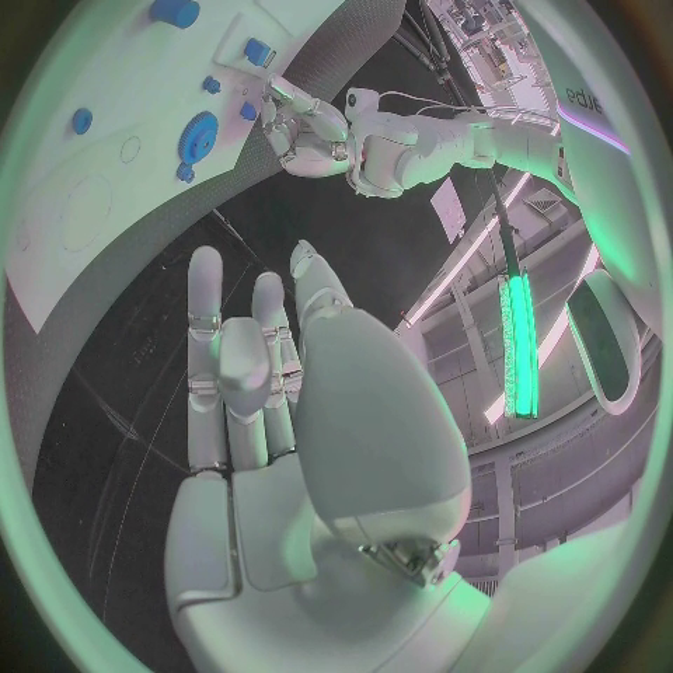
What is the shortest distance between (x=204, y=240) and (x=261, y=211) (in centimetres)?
34.6

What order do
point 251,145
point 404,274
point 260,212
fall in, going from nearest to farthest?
1. point 251,145
2. point 260,212
3. point 404,274

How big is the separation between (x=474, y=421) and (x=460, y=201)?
89.81 inches

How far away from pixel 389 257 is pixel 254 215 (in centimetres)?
85.0

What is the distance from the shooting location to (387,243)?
1.111m

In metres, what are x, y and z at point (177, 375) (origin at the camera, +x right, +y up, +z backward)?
(-0.616, -0.128, -0.599)

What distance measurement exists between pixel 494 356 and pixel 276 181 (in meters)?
3.172

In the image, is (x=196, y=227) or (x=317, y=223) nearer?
(x=196, y=227)

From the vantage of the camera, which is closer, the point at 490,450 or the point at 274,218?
the point at 274,218

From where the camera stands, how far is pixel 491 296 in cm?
237.8

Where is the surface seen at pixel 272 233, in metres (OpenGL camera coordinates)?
(-0.346, 0.476, -1.015)

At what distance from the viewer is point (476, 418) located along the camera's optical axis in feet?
6.793

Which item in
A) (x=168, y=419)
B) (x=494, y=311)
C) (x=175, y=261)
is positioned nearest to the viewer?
(x=168, y=419)

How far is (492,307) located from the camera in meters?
2.292

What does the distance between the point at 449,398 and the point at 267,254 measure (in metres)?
2.799

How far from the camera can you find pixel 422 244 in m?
1.120

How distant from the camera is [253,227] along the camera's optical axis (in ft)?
3.209

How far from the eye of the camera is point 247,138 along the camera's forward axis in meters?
0.268

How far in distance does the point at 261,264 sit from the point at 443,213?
3.829ft

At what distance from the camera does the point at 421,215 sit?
1.035 m

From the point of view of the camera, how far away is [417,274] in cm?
121.4

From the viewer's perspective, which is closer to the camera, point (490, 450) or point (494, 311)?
point (490, 450)

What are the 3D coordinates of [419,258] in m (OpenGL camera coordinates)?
(0.596, 0.416, -1.165)
